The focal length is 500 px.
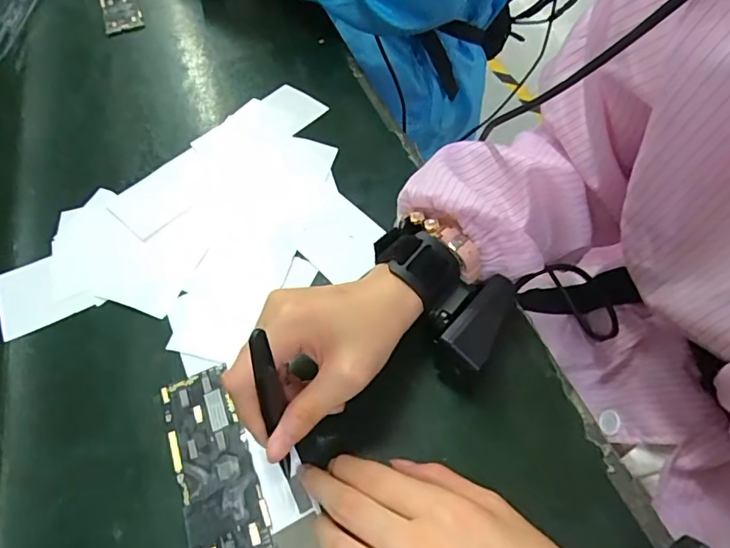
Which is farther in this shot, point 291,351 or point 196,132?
point 196,132

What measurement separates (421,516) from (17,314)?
0.355 metres

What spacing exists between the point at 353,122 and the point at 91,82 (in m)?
0.294

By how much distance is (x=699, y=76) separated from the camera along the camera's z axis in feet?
0.660

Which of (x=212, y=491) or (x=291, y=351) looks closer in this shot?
(x=291, y=351)

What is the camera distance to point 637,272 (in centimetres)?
31.6

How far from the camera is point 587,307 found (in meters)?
0.486

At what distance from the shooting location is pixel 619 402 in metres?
0.423

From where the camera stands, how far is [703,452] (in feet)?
1.200

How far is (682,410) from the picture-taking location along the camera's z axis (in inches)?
14.97

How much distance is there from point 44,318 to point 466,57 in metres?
0.639

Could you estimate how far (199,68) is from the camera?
52.1 centimetres

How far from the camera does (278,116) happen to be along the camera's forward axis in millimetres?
480

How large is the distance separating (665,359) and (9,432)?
457 mm

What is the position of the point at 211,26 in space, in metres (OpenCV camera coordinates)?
(-0.181, -0.292, 0.562)

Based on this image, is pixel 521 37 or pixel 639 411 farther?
pixel 521 37

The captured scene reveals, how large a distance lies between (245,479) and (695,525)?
310mm

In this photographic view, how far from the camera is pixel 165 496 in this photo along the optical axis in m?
0.301

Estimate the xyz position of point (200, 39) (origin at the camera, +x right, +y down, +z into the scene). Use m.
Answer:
(-0.188, -0.267, 0.544)

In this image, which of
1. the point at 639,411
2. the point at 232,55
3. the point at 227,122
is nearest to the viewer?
the point at 639,411

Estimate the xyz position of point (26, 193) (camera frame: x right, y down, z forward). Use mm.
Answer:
(-288, -69, 412)

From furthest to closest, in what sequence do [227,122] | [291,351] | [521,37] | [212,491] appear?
1. [521,37]
2. [227,122]
3. [212,491]
4. [291,351]

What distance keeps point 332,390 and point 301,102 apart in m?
0.329
